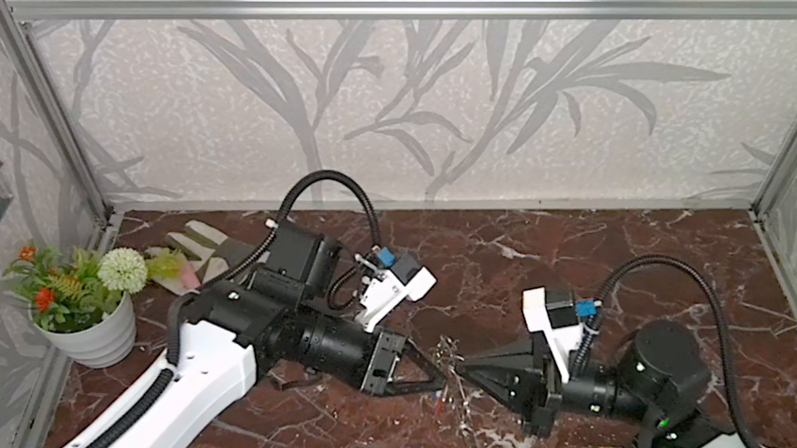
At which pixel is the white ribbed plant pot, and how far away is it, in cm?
(101, 345), 97.4 cm
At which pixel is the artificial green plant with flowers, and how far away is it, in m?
(71, 289), 0.884 m
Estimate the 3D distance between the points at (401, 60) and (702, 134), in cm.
53.0
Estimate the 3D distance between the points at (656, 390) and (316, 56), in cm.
71.0
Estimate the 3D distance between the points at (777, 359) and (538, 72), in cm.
56.6
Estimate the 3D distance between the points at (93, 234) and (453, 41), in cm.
73.4
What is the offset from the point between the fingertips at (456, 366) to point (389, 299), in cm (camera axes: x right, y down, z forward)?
-6.7, -6.8, -1.0
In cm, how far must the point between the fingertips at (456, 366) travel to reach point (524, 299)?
10.8
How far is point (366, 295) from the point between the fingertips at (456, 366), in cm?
11.7
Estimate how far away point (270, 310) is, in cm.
58.3
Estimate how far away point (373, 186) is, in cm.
124.4
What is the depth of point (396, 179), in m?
1.247
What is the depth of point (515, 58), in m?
1.067
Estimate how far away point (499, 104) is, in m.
1.136
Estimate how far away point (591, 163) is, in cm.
122.7
